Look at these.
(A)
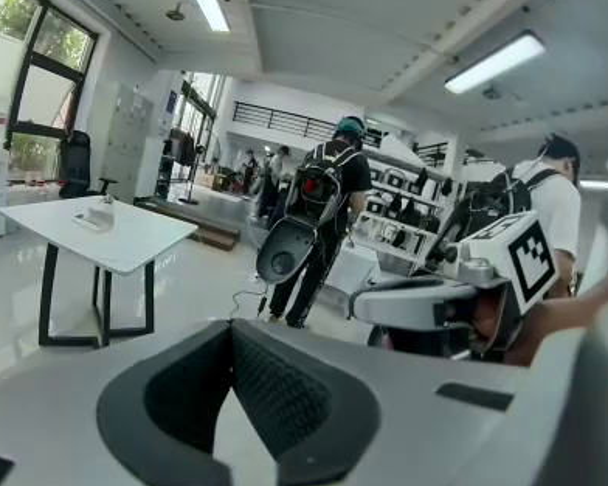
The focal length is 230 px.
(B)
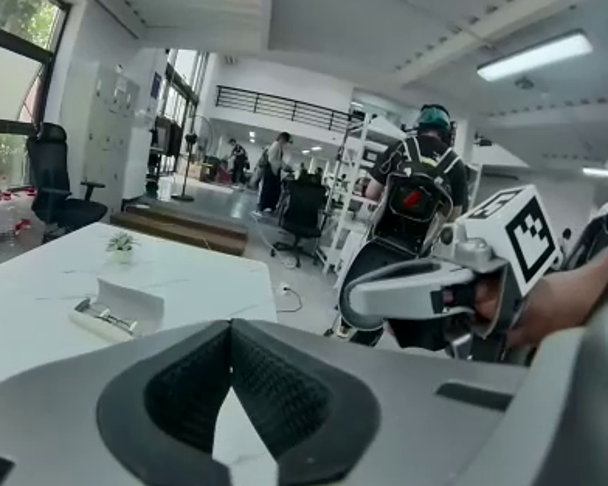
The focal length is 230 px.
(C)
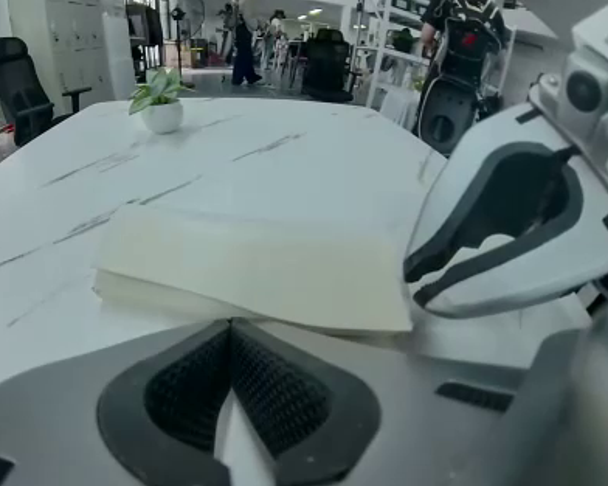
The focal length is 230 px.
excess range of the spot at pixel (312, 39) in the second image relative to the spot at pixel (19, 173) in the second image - 1.25 m
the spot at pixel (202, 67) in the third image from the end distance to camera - 2.93 m
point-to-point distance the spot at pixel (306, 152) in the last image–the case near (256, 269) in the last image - 0.20 m
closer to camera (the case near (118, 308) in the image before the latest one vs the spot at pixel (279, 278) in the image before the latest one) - the case near (118, 308) in the image before the latest one
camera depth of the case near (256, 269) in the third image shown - 0.13 m
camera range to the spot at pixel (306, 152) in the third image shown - 0.29 m
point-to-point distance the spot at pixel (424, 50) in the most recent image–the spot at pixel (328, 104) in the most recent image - 2.70 m
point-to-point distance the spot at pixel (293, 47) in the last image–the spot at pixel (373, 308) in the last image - 4.05 m
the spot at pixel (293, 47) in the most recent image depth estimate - 2.88 m
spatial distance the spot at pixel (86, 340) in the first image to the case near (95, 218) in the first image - 0.74 m
